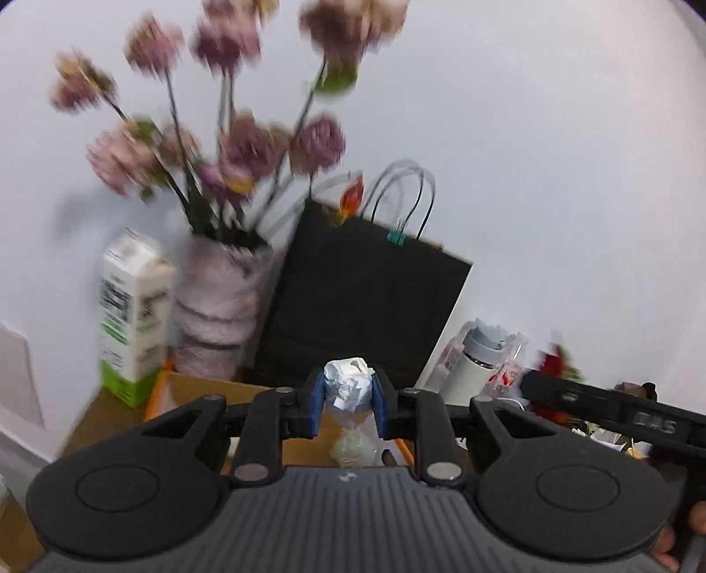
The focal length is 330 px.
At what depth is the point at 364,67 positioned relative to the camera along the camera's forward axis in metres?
0.441

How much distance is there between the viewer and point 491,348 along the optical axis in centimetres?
47.3

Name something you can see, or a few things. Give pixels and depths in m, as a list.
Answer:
- brown desk [110,424]: 0.323 m
- milk carton [133,318]: 0.324 m
- crumpled paper wad [349,384]: 0.125 m

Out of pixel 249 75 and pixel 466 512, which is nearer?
pixel 466 512

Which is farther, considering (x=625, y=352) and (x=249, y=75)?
(x=625, y=352)

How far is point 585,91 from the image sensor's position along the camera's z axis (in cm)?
49.3

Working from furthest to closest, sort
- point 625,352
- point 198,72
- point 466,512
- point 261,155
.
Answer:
point 625,352, point 198,72, point 261,155, point 466,512

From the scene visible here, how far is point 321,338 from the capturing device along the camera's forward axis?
1.584 feet

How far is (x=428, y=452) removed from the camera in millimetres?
66

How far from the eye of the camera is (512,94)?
487mm

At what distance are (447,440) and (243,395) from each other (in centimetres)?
40.6

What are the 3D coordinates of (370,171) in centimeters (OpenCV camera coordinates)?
(3.4, -20.0, 50.8)

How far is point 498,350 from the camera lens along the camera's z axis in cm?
47.6

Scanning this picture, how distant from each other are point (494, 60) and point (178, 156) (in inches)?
22.14

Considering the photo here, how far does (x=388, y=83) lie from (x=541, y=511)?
566 millimetres

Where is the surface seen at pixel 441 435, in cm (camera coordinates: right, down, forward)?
(2.3, 3.5, 7.4)

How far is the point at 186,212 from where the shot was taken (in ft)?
1.211

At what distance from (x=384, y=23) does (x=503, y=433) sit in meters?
0.267
